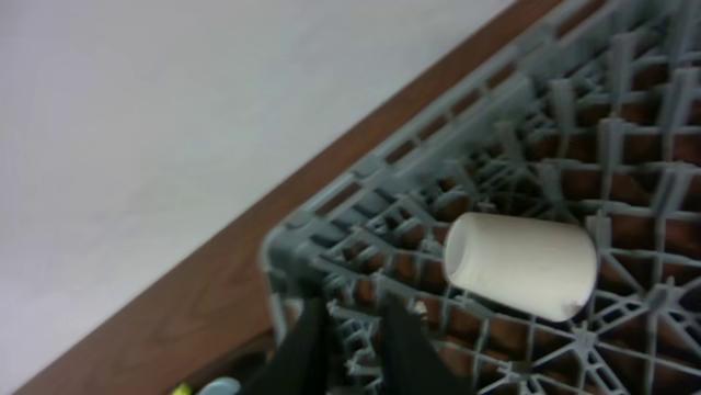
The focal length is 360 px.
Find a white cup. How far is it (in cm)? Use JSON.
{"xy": [519, 261], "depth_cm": 23.5}
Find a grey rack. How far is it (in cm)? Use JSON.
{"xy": [559, 140], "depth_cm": 34.7}
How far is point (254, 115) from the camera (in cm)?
46.3
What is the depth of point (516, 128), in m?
0.38
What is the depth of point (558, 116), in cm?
32.8
